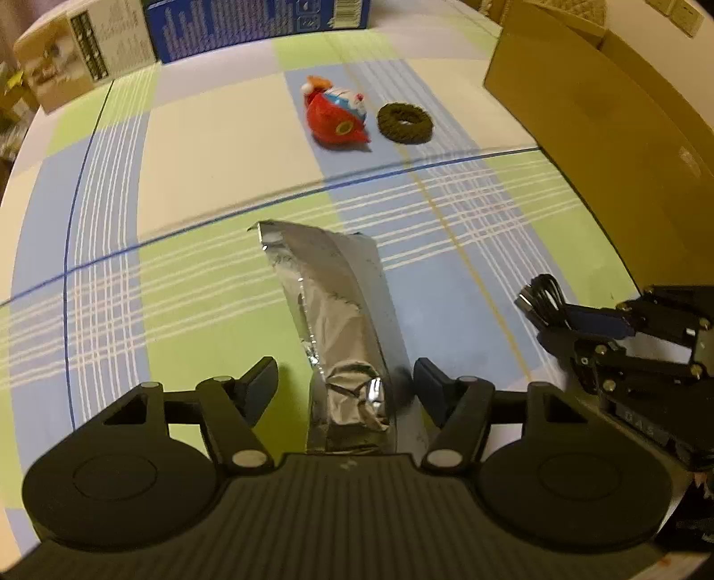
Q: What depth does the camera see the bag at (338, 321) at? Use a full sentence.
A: Relative to the camera, the bag at (338, 321) sits at a depth of 0.112 m.
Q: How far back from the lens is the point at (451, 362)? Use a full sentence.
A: The camera sees the point at (451, 362) at a depth of 0.185 m.
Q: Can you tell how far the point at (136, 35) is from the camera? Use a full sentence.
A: From the viewpoint of this photo, the point at (136, 35) is 0.252 m away.
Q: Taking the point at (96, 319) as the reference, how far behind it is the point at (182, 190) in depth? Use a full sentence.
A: The distance from the camera to the point at (182, 190) exceeds that to the point at (96, 319) by 0.046 m.
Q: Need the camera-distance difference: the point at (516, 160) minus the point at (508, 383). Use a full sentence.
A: Relative to the point at (508, 383), the point at (516, 160) is further back by 0.085 m.
